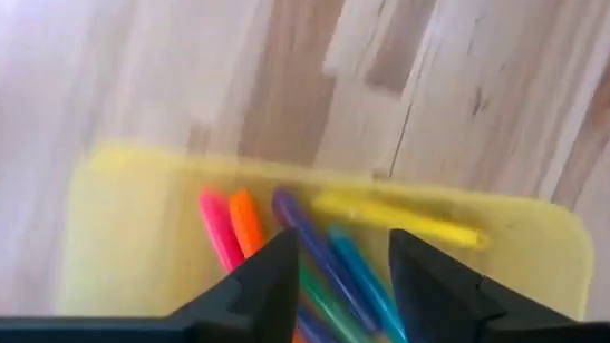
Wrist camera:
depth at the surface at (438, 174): 7 in.
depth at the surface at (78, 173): 8 in.
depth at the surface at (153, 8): 8 in.
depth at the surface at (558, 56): 7 in.
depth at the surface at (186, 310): 2 in.
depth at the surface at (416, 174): 7 in.
